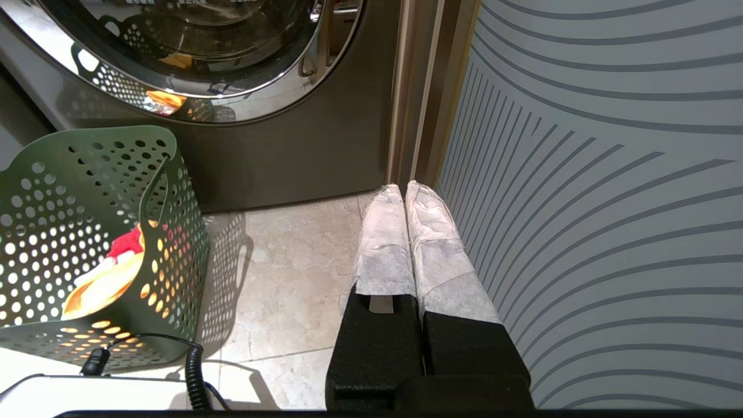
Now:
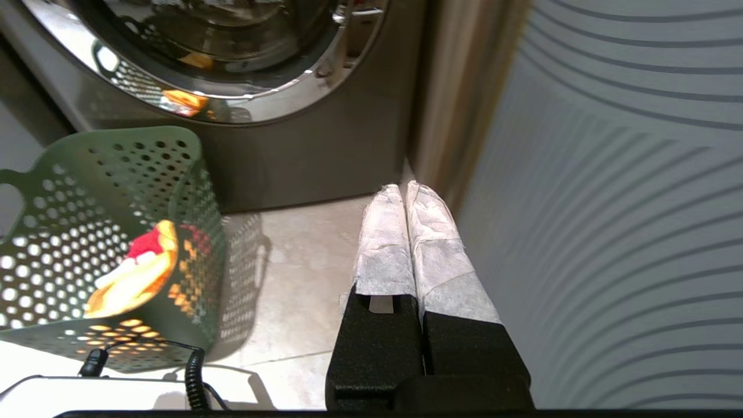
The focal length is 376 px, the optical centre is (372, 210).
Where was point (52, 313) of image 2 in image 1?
[29, 312]
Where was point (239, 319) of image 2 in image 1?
[220, 319]
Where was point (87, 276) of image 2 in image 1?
[67, 275]
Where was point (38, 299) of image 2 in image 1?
[14, 298]
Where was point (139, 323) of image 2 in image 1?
[109, 324]
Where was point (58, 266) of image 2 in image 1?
[37, 265]
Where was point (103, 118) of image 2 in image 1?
[85, 118]
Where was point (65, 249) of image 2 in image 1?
[44, 248]
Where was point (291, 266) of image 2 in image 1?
[273, 265]
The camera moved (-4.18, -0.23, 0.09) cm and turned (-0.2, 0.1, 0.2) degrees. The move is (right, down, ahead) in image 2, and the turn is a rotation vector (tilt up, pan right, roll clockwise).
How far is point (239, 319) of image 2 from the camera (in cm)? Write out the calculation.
Same point in image 1: (220, 319)
Lens distortion: small
With the camera's turn undone = (220, 319) rotated by (0.2, -0.1, -0.2) degrees = (220, 318)
Disparity in x = 220 - 239 = -19 px
Pixels from centre = 220 - 372 = -152 px
Depth = (focal length · move right - pixels from centre · move ahead) / disparity = (376 · (-4.18) - (-152) · 0.09) / (-19) = (-1571.68 - (-13.68)) / (-19) = -1558 / (-19) = 82.0 cm
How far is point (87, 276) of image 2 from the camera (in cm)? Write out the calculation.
Same point in image 1: (67, 275)
Lens distortion: small
With the camera's turn undone = (67, 275) rotated by (0.2, -0.1, -0.2) degrees = (66, 275)
Disparity in x = 66 - 87 = -21 px
Pixels from centre = 66 - 372 = -306 px
Depth = (focal length · move right - pixels from centre · move ahead) / disparity = (376 · (-4.18) - (-306) · 0.09) / (-21) = (-1571.68 - (-27.54)) / (-21) = -1544.14 / (-21) = 73.5 cm
